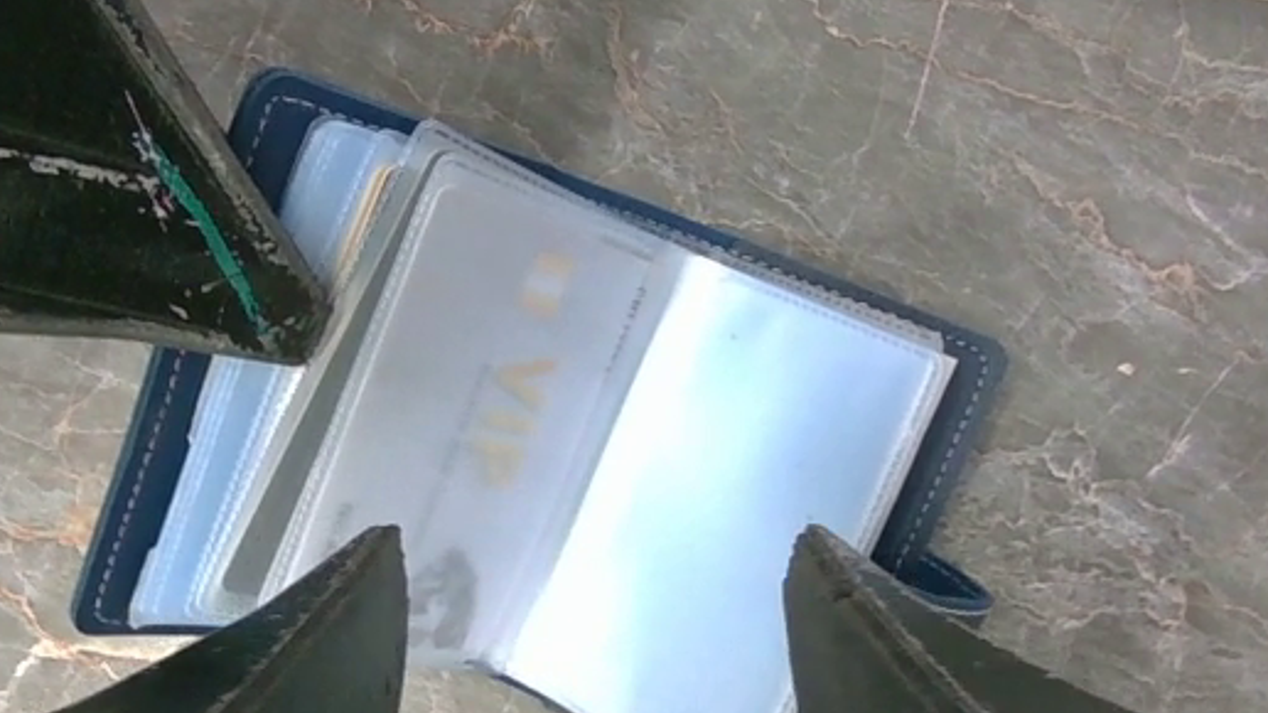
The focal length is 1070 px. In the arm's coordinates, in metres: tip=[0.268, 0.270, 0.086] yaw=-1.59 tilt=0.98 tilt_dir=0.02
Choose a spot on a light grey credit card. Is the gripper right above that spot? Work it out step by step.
Light grey credit card: pixel (470, 389)
Spot straight below the gripper: (612, 544)
Offset right in the picture ≈ -0.024 m
Offset up in the picture ≈ 0.027 m
Picture right, in the arm's axes = (cos(yaw), sin(yaw)) = (cos(-1.59), sin(-1.59)) = (-0.019, -1.000)
Picture up, in the arm's axes = (-sin(yaw), cos(yaw)) = (1.000, -0.019)
Move = offset right · picture right + offset up · picture up = -0.024 · (-0.019, -1.000) + 0.027 · (1.000, -0.019) = (0.027, 0.023) m
New position = tip + move = (0.268, 0.270) + (0.027, 0.023) = (0.295, 0.293) m
Distance to move = √(0.027² + 0.023²) = 0.035 m
Lined up (within 0.02 m)? 0.035 ≥ 0.02, so no
